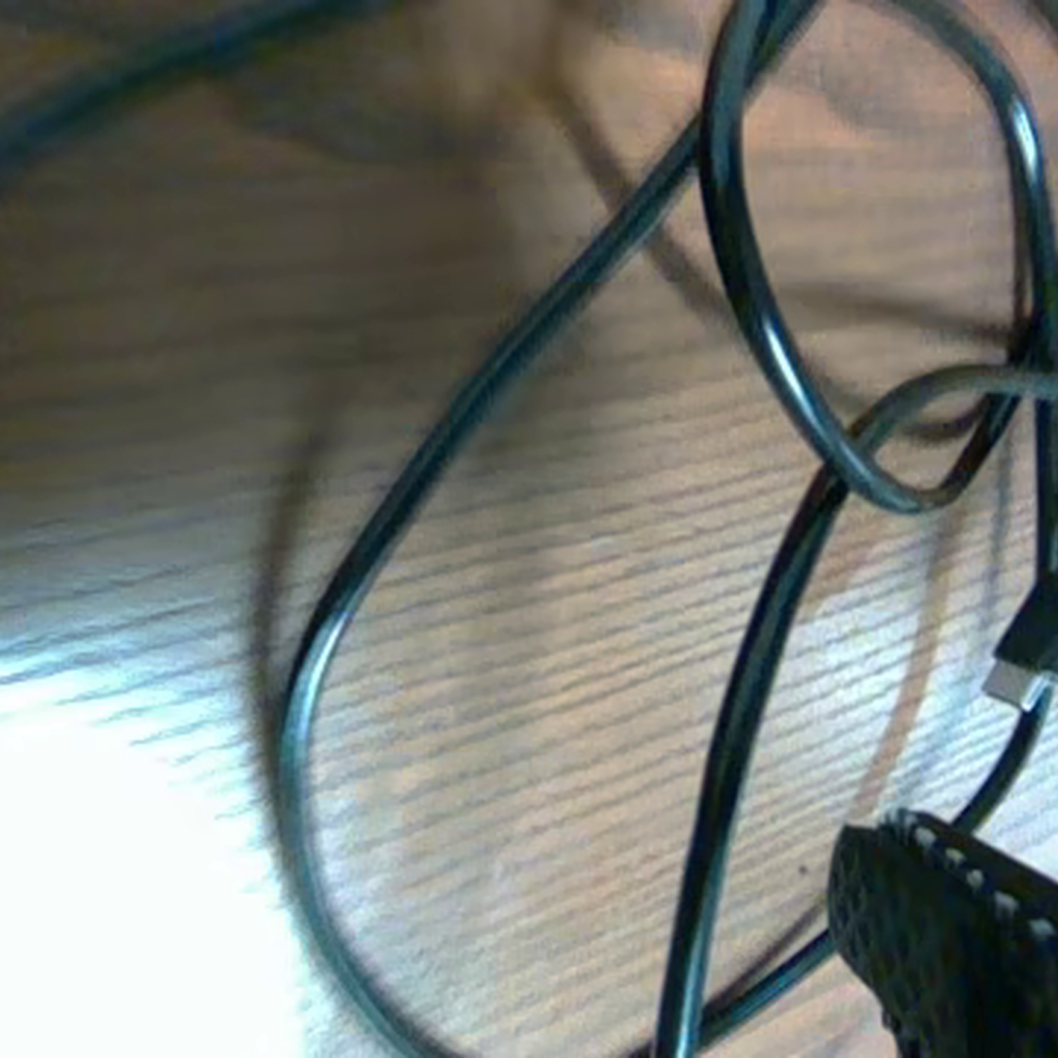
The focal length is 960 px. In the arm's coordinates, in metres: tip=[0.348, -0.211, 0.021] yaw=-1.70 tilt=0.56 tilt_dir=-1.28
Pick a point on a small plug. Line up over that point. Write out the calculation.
Small plug: at (1038, 645)
Going straight down, the gripper lands at: (280, 744)
Offset right in the picture ≈ 0.130 m
Offset up in the picture ≈ -0.001 m
Picture right, in the arm's axes = (cos(yaw), sin(yaw)) = (cos(-1.70), sin(-1.70)) = (-0.129, -0.992)
Picture up, in the arm's axes = (-sin(yaw), cos(yaw)) = (0.992, -0.129)
Move = offset right × picture right + offset up × picture up = 0.130 × (-0.129, -0.992) + (-0.001) × (0.992, -0.129) = (-0.018, -0.129) m
Goal = tip + move = (0.348, -0.211) + (-0.018, -0.129) = (0.330, -0.340) m
Length of the move = √((-0.018)² + (-0.129)²) = 0.130 m
Lined up before the move (within 0.02 m)? 0.130 ≥ 0.02, so no
